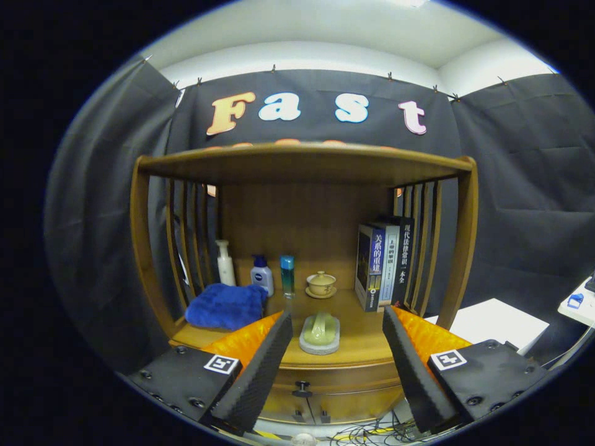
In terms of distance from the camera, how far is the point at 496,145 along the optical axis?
28.07 inches

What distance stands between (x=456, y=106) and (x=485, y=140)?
1.562 ft

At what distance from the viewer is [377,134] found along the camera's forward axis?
0.974 m

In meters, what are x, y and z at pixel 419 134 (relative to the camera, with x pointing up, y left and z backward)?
(0.653, -0.715, -0.975)

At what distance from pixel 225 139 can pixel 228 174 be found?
2.390 ft

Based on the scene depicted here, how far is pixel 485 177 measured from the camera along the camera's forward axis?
78.3 centimetres

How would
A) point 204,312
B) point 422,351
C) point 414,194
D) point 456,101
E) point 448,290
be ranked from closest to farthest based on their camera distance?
point 422,351
point 448,290
point 204,312
point 414,194
point 456,101

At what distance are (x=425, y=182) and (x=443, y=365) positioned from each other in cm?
43.3

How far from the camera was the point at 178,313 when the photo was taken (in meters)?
1.000

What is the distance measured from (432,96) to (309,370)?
182.6 centimetres

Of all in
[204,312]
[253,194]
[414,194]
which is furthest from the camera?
[253,194]

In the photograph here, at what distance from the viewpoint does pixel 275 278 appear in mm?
639

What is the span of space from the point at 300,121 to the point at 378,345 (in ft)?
3.709

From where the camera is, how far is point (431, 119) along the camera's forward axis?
969 mm

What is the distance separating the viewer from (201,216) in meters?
0.513

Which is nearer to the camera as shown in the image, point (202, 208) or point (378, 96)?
point (202, 208)

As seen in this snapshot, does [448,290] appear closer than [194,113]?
Yes

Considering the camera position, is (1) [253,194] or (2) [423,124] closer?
(1) [253,194]

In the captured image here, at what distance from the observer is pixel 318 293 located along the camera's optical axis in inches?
21.71

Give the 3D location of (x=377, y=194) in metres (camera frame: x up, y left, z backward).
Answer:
(0.106, -0.245, -0.593)

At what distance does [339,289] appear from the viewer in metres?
0.619

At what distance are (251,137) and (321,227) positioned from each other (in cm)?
71.4

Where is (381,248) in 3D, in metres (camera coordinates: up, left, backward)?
(-0.066, -0.191, -0.433)
